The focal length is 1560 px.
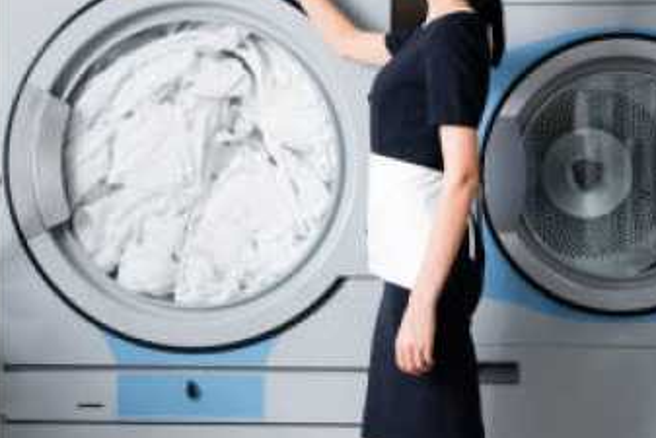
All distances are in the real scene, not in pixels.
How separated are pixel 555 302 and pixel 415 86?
663mm

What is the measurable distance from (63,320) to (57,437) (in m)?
0.25

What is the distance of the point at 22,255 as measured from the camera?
324cm

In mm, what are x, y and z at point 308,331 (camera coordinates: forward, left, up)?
(3262, 41, -235)

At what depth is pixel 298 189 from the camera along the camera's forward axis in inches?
130

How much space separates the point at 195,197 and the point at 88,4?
1.51 ft

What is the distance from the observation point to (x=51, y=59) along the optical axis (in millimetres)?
3219

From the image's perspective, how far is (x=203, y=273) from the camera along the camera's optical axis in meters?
3.28

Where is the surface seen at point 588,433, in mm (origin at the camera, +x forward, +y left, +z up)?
(3358, -548, -452)

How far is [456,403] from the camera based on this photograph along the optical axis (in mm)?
2946

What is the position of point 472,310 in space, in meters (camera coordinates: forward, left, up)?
(2.99, -0.27, -0.17)

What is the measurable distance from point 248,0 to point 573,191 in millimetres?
799

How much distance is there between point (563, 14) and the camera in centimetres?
332

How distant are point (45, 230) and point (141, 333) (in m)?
0.29

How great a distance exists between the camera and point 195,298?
3.28 metres

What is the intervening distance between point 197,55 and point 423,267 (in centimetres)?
75

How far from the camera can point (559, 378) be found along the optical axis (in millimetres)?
3345

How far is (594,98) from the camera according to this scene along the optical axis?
3365mm
